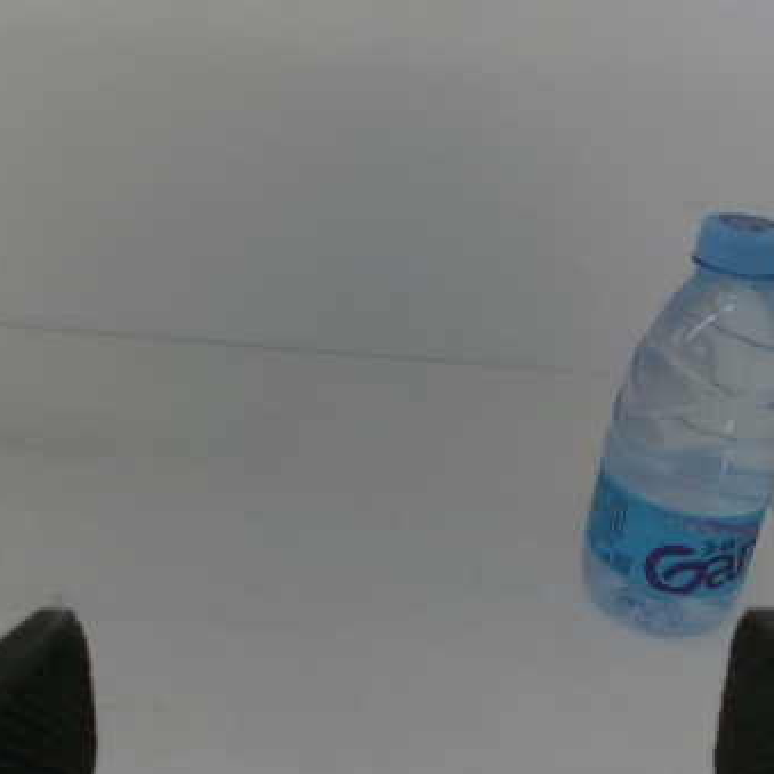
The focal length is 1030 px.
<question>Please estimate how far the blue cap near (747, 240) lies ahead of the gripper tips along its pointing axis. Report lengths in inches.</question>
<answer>Estimated 9.5 in.</answer>
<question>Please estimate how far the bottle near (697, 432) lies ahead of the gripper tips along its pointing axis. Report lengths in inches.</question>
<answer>Estimated 9.8 in.</answer>
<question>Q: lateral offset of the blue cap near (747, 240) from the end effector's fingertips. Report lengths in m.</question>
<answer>Around 0.123 m right.</answer>
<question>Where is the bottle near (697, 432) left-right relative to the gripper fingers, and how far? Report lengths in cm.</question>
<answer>It comes to 11.7 cm right.</answer>
